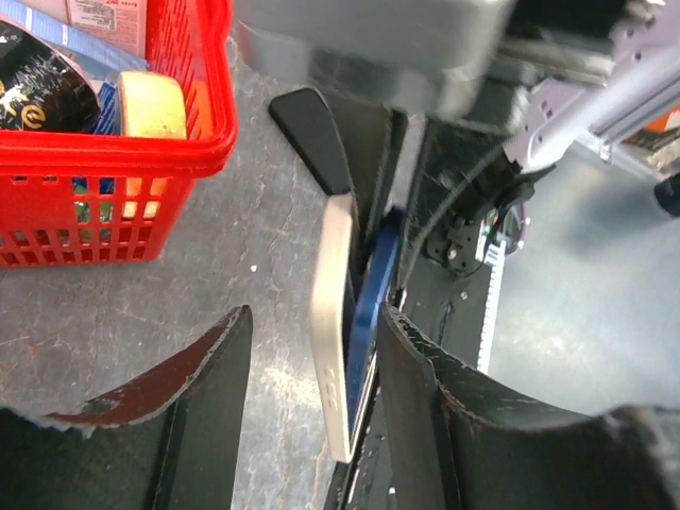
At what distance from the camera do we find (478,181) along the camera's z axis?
0.551 meters

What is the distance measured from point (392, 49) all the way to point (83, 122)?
0.337 m

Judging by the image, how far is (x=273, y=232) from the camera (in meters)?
0.519

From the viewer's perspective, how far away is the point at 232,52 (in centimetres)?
59.7

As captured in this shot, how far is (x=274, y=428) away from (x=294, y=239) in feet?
0.671

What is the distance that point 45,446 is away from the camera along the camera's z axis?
0.040m

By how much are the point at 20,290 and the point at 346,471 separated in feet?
1.149

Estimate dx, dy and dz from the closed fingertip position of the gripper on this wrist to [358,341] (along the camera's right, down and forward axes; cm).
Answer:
(1.5, 1.3, 2.0)

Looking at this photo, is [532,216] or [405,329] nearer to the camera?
[405,329]

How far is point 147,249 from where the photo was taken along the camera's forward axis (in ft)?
1.323

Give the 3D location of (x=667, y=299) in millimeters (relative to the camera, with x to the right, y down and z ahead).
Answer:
(507, 68, 728)

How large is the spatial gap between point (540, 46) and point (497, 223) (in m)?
0.547

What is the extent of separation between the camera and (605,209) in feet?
2.478

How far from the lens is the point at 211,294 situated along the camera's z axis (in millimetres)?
464

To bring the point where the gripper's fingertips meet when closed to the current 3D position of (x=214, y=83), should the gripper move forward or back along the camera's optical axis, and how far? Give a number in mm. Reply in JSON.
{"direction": "forward", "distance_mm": 120}

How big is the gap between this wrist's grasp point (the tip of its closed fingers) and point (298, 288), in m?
0.357

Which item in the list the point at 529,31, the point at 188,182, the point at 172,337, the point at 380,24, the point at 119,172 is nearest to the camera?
the point at 380,24

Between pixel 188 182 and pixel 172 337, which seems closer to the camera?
pixel 188 182

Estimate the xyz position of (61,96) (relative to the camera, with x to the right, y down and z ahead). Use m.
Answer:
(-0.193, -0.110, 0.307)

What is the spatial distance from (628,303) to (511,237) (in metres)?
0.216

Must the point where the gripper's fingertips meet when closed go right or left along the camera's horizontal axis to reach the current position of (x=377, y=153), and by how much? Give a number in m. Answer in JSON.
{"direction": "right", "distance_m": 0.021}

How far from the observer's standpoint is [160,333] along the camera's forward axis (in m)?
0.432

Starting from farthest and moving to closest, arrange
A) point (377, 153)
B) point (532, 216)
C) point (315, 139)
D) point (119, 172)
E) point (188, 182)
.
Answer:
1. point (532, 216)
2. point (315, 139)
3. point (188, 182)
4. point (119, 172)
5. point (377, 153)

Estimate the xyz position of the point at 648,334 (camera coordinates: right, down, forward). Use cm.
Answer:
(44.8, 11.5, 68.3)

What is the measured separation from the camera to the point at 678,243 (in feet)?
2.605

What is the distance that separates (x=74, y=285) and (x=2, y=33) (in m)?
0.219
